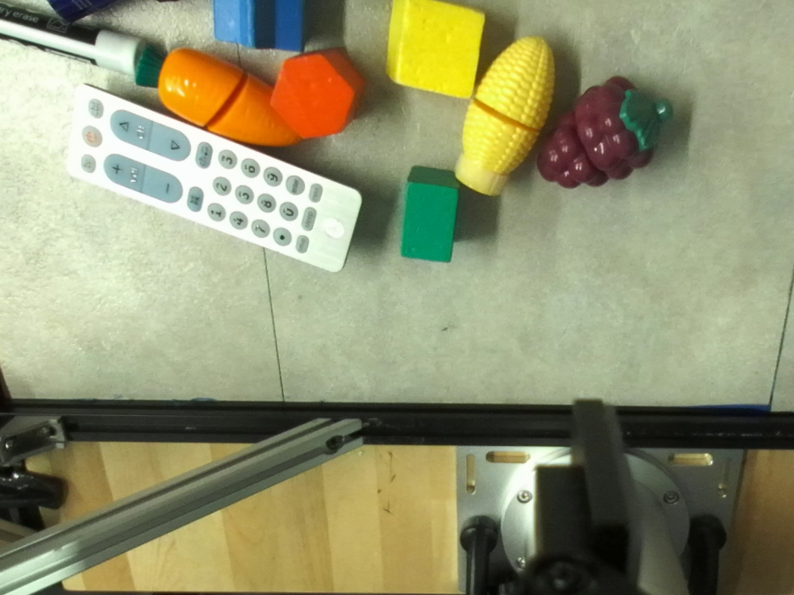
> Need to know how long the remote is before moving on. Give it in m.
Roughly 0.149m
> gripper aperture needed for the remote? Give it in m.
Roughly 0.047m
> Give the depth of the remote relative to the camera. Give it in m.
Roughly 0.417m
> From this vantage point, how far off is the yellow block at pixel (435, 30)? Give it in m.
Roughly 0.382m
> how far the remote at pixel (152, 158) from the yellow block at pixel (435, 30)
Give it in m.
Roughly 0.161m
